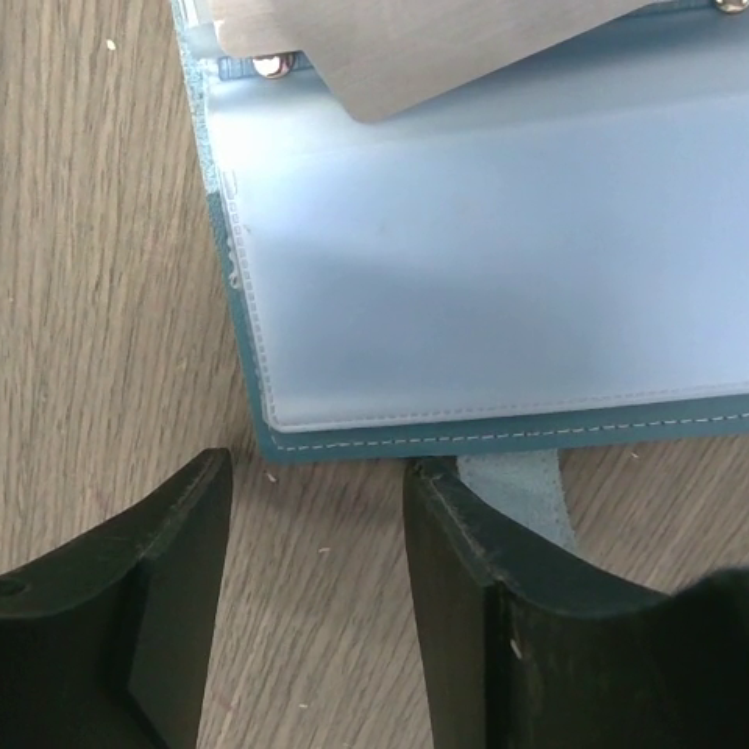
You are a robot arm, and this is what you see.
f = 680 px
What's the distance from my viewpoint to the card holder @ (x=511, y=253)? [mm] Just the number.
116
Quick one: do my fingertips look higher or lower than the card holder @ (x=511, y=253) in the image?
lower
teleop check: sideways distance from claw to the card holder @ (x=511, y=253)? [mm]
right by 35
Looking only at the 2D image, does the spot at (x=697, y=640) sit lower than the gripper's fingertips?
yes
